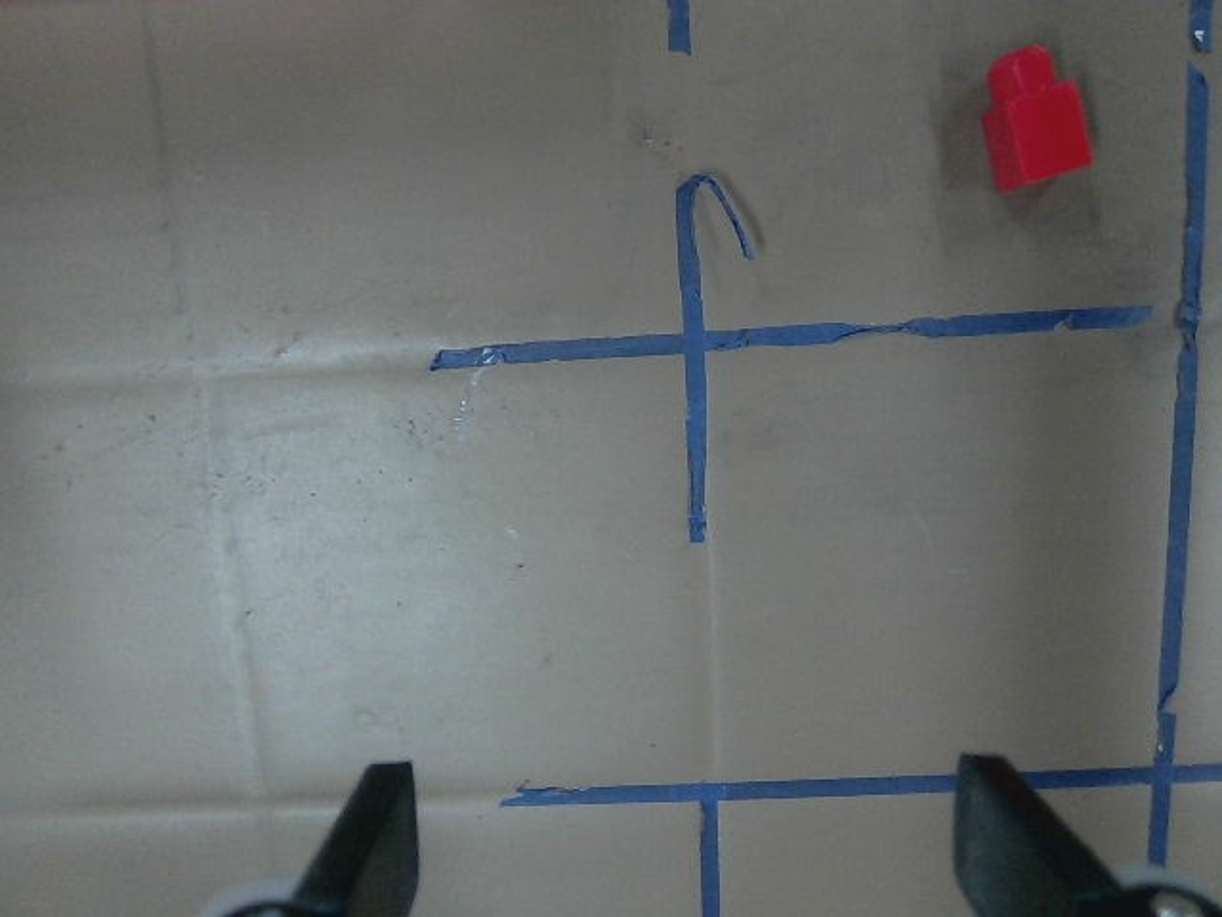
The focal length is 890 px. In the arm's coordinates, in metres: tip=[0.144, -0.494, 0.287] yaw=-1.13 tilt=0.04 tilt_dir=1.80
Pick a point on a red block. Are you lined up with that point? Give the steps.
Red block: pixel (1037, 138)
Where the gripper would land: (663, 512)
Gap right in the picture ≈ 0.165 m
Gap up in the picture ≈ 0.169 m
Picture right, in the arm's axes = (cos(yaw), sin(yaw)) = (cos(-1.13), sin(-1.13)) = (0.427, -0.904)
Picture up, in the arm's axes = (-sin(yaw), cos(yaw)) = (0.904, 0.427)
Move = gap right * picture right + gap up * picture up = 0.165 * (0.427, -0.904) + 0.169 * (0.904, 0.427) = (0.223, -0.077) m
New position = tip + move = (0.144, -0.494) + (0.223, -0.077) = (0.367, -0.571) m
Distance to move = sqrt(0.223^2 + (-0.077)^2) = 0.236 m
Lined up (within 0.02 m)? 0.236 >= 0.02, so no
